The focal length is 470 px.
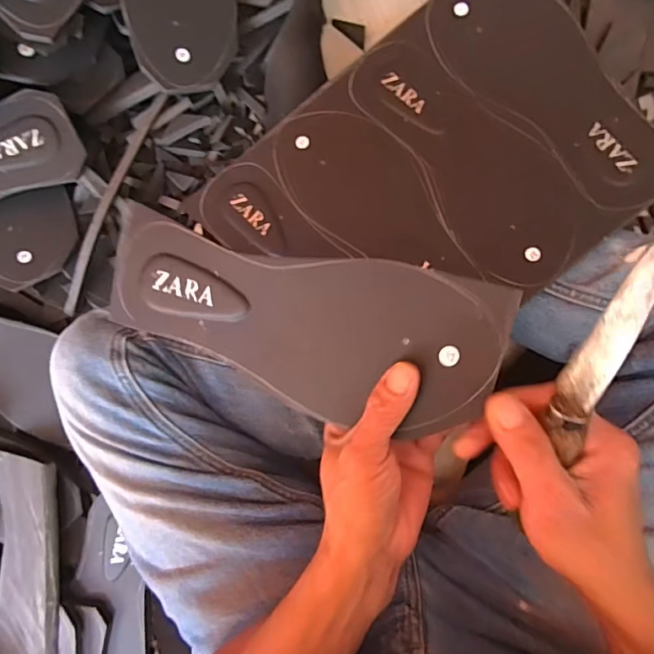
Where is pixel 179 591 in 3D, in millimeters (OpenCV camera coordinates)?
(-118, 211, 376)

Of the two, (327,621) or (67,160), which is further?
(67,160)

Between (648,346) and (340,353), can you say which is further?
(648,346)

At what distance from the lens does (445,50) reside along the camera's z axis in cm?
40.6

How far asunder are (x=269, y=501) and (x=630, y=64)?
20.37 inches

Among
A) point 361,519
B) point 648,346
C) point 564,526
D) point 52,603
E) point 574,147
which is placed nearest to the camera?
point 564,526

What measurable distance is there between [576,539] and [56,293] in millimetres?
478

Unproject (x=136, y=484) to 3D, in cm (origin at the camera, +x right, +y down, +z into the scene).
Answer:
(-15.0, 12.3, 36.9)

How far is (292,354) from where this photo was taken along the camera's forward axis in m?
0.293

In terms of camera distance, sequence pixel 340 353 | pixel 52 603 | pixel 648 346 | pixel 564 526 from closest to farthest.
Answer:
pixel 564 526 → pixel 340 353 → pixel 648 346 → pixel 52 603

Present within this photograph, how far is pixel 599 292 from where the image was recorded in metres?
0.352

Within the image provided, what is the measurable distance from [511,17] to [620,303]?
32.9 cm

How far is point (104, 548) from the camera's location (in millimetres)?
490

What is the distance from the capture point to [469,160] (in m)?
0.391

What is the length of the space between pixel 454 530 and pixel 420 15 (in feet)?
1.435

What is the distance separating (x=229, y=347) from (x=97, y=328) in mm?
133

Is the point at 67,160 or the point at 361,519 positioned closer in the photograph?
the point at 361,519

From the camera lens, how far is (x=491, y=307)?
0.250 m

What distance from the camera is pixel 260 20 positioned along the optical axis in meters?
0.454

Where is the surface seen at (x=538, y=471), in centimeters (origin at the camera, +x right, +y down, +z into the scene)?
(10.4, 7.1, 23.1)

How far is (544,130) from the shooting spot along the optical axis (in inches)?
15.10

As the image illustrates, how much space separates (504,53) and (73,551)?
2.076 ft

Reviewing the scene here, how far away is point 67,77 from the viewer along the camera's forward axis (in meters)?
0.439
